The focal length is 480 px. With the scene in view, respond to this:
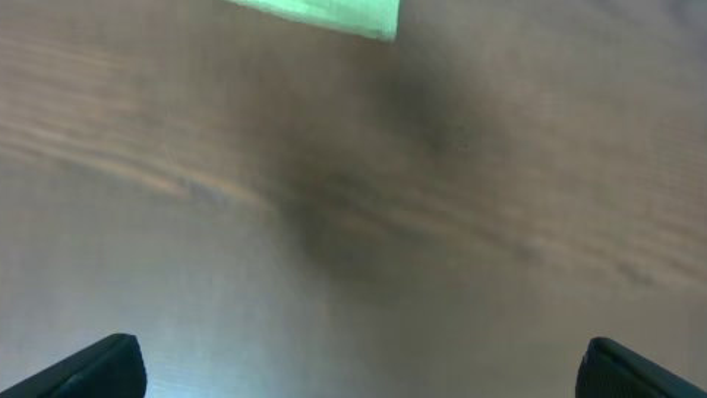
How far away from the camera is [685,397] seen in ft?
0.22

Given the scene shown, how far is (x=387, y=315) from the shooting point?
0.30 metres

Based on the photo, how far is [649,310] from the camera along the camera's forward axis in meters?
0.34

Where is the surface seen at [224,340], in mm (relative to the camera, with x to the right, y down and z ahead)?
(-76, 83, 282)

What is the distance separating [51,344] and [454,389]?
23.7cm

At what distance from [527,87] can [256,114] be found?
0.673 ft

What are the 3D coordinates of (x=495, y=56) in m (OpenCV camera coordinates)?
(0.109, -0.110, 0.363)

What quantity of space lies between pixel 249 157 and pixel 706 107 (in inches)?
14.65

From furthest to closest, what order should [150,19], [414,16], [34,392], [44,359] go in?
[414,16] > [150,19] > [44,359] > [34,392]

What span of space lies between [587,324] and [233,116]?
10.99 inches

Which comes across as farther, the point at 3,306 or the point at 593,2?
the point at 593,2

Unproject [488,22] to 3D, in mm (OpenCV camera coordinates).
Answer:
(106, -139, 370)

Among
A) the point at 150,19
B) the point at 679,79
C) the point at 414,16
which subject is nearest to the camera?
the point at 150,19

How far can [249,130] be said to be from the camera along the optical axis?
315 mm

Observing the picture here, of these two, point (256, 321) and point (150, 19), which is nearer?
point (256, 321)

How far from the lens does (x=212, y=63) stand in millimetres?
322

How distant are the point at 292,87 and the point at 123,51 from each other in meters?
0.11

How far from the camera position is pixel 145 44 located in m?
0.32

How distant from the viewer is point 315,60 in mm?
336

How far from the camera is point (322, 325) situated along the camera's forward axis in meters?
0.29

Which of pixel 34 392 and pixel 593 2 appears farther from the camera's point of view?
pixel 593 2

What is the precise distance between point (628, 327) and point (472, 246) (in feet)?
0.41

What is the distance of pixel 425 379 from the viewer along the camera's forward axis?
297 mm
